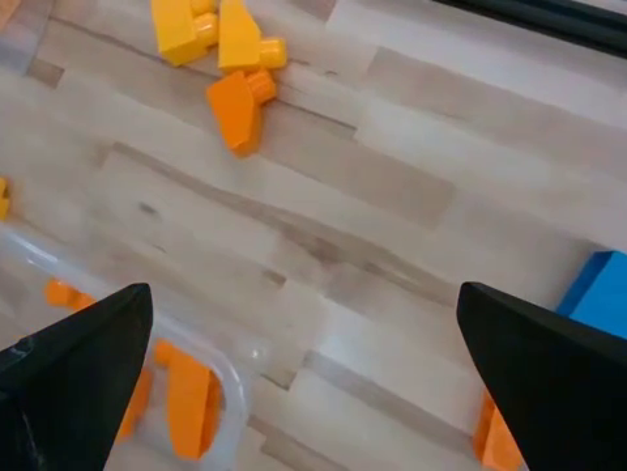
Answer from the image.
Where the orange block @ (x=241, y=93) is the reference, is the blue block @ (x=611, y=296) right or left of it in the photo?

right

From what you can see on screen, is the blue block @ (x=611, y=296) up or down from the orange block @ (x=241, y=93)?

down

